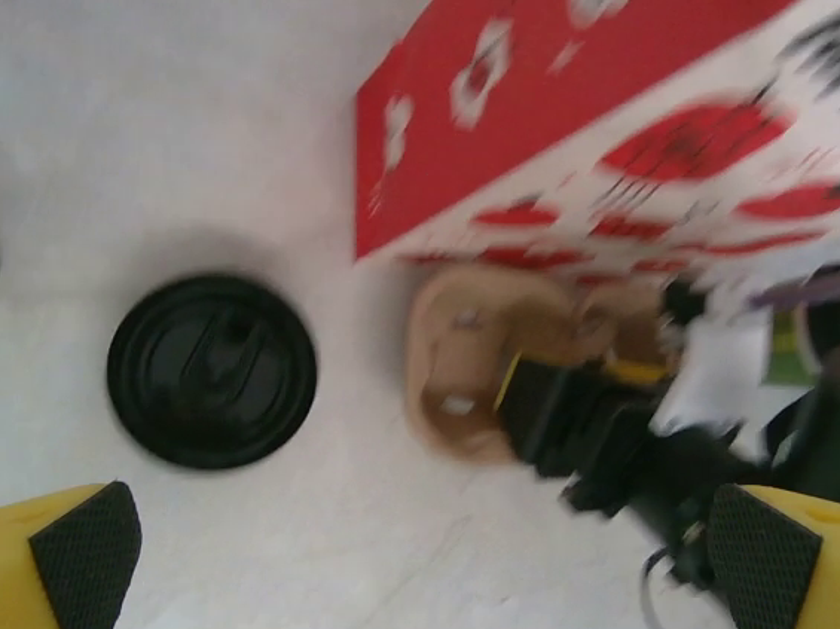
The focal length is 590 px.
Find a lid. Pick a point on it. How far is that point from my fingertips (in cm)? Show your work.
Where the fingertips would meet: at (424, 517), depth: about 9.3 cm
Lid: at (211, 357), depth: about 27.3 cm
Forward = object depth - fingertip depth = 27.3 - 9.3 = 18.0 cm
Right of the fingertips: about -9.8 cm
Down from the fingertips: about -0.7 cm
Straight-line distance = sqrt(forward^2 + right^2 + down^2) = sqrt(18.0^2 + (-9.8)^2 + (-0.7)^2) = 20.5 cm
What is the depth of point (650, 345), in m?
0.353
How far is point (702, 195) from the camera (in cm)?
22.7
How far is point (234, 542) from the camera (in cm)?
28.3
